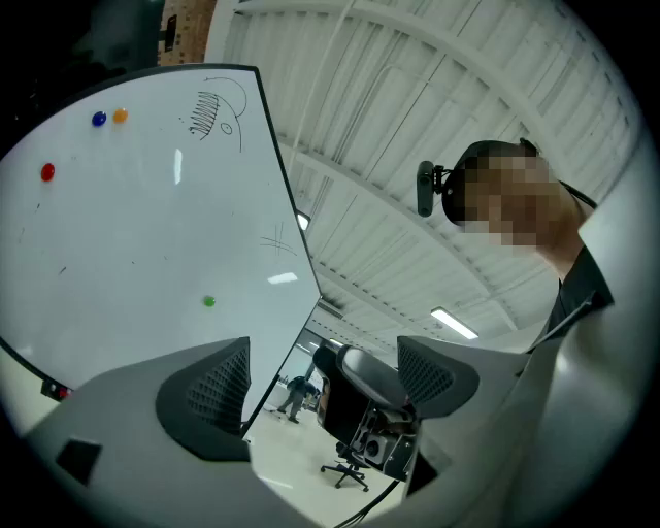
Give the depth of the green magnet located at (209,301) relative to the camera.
41.0 cm
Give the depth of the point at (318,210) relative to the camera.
224.7 cm
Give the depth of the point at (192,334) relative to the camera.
36.5 cm
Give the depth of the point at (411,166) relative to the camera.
128.1 cm
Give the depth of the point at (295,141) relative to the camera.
157.0 cm
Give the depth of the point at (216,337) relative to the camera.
44.8 cm
